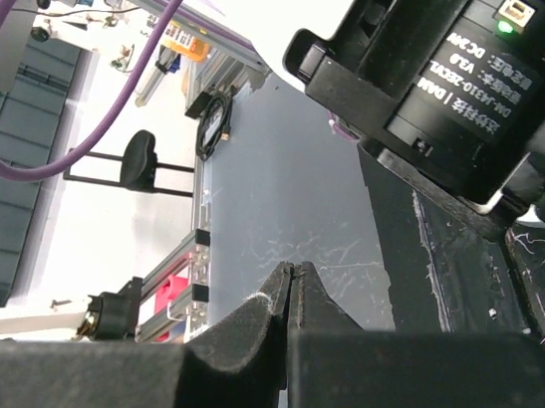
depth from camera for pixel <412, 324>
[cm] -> 37.3
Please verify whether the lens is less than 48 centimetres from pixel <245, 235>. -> nope
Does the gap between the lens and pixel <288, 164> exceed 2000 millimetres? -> nope
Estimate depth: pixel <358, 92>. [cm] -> 11.4
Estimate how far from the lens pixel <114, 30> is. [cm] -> 131.0
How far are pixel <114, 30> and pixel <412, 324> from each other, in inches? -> 49.6
